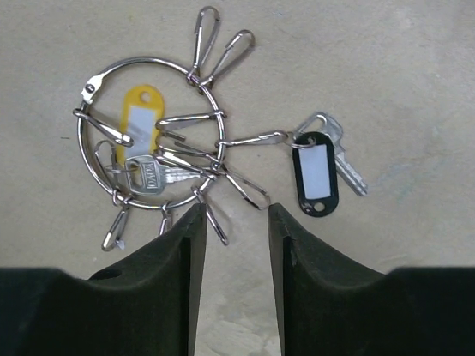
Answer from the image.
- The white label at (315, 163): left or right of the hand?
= right
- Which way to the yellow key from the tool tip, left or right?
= left
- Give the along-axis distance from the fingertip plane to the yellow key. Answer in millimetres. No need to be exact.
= 64
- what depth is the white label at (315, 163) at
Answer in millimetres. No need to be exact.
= 182
